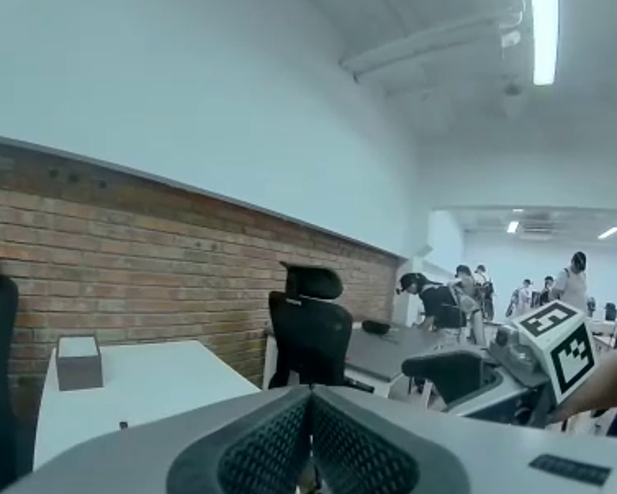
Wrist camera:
- distance from camera to the spot at (x=400, y=156): 2712 millimetres
- sensor-to-spot at (x=126, y=151) distance: 767 millimetres
- greater camera distance (the spot at (x=184, y=131), the spot at (x=421, y=197)): the spot at (x=421, y=197)
- range to the spot at (x=229, y=107): 1090 millimetres
- the spot at (x=419, y=179) vs the spot at (x=102, y=198) nearer: the spot at (x=102, y=198)
- direct distance the spot at (x=184, y=131)–the spot at (x=102, y=198): 427 millimetres
